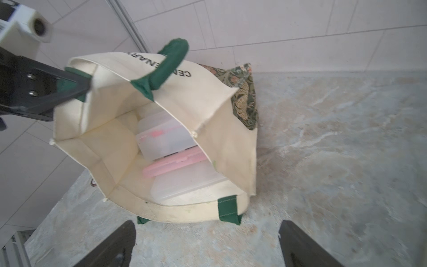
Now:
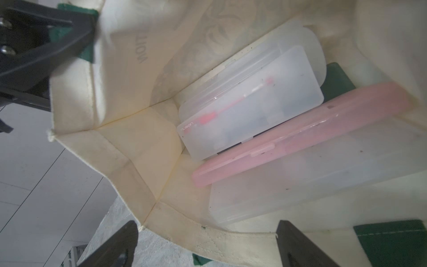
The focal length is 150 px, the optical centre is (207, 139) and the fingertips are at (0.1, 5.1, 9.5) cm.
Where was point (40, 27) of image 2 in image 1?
[51, 77]
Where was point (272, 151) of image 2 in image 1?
[186, 161]
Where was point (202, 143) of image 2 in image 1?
[153, 149]
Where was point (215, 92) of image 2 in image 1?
[166, 116]
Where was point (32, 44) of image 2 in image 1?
[43, 86]
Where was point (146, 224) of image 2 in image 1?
[109, 197]
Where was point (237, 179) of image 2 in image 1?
[169, 174]
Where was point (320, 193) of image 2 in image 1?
[207, 183]
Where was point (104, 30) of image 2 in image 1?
[94, 86]
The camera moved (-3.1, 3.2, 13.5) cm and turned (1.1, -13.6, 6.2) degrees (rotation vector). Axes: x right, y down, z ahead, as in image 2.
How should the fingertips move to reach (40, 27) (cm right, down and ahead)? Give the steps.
In image 1: (51, 77)
Lens distortion: small
With the camera's turn undone = (51, 77) rotated by (-1.1, 13.6, -6.2) degrees = (108, 103)
Shift in y = 103 - 27 = 76 px
Pixels from centre = 103 - 139 = -36 px
Depth = (focal length * move down - pixels from centre * move ahead) / shift = (150 * 3.2 - (-36) * 13.5) / 76 = (480 - (-486)) / 76 = 966 / 76 = 12.7 cm
Right of the camera ≈ -14.2 cm
Down from the camera ≈ -9.0 cm
Offset = (right, down, depth) - fingertips = (-14.2, -9.0, 12.7) - (0.1, 5.1, 9.5) = (-14.3, -14.1, 3.2) cm
Would closing now pinch that exact spot? no
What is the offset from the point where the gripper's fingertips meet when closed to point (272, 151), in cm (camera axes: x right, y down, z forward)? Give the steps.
In image 1: (186, 161)
Lens distortion: small
With the camera's turn undone = (186, 161) rotated by (-1.1, 13.6, -6.2) degrees = (224, 164)
Shift in x = 224 - 272 = -48 px
Pixels from centre = 224 - 207 = 17 px
Depth = (focal length * move right - pixels from centre * move ahead) / shift = (150 * (-3.1) - 17 * 13.5) / (-48) = (-465 - 229.5) / (-48) = -694.5 / (-48) = 14.5 cm
Right of the camera ≈ 6.3 cm
Down from the camera ≈ 1.0 cm
Offset = (right, down, depth) - fingertips = (6.3, 1.0, 14.5) - (0.1, 5.1, 9.5) = (6.2, -4.1, 5.0) cm
Would closing now pinch that exact spot? no
